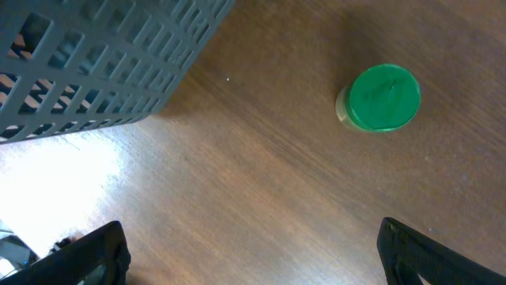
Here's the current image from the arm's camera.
Question: Which way, right or left, should a helper shove the green-lidded jar, as seen by the camera, so the gap between it and the gripper grows?
A. left
B. right
Answer: B

Question: Which way, left or right, should the robot turn its wrist to bring the green-lidded jar to the middle of the picture?
A. left
B. right
Answer: B

